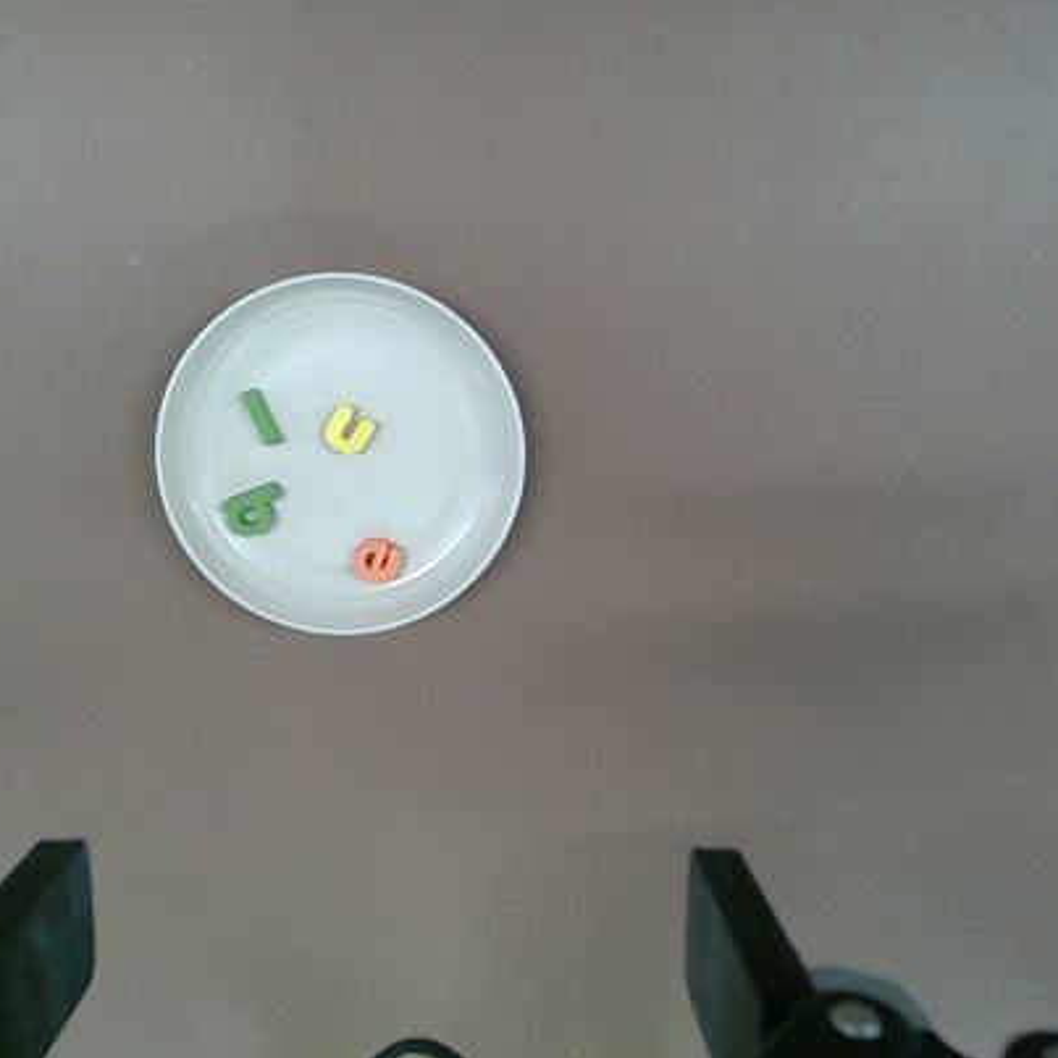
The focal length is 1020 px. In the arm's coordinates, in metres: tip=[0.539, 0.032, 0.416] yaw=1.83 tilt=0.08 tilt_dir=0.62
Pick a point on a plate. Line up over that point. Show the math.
Plate: pixel (437, 389)
Where the gripper would land: (417, 465)
Gap right in the picture ≈ 0.012 m
Gap up in the picture ≈ 0.042 m
Picture right, in the arm's axes = (cos(yaw), sin(yaw)) = (cos(1.83), sin(1.83)) = (-0.256, 0.967)
Picture up, in the arm's axes = (-sin(yaw), cos(yaw)) = (-0.967, -0.256)
Move = gap right × picture right + gap up × picture up = 0.012 × (-0.256, 0.967) + 0.042 × (-0.967, -0.256) = (-0.044, 0.001) m
Goal = tip + move = (0.539, 0.032) + (-0.044, 0.001) = (0.495, 0.033) m
Distance to move = √((-0.044)² + 0.001²) = 0.044 m
Already lined up (within 0.02 m)? 0.044 ≥ 0.02, so no
